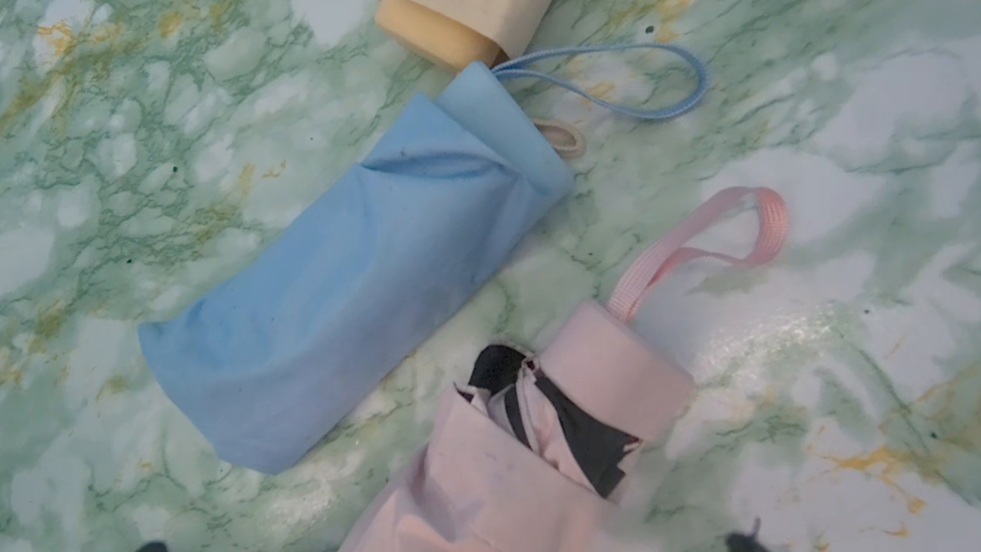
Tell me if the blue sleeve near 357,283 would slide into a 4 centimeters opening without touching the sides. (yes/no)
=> No.
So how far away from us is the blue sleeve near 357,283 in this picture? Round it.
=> 18 centimeters.
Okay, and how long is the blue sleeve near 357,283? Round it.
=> 16 centimeters.
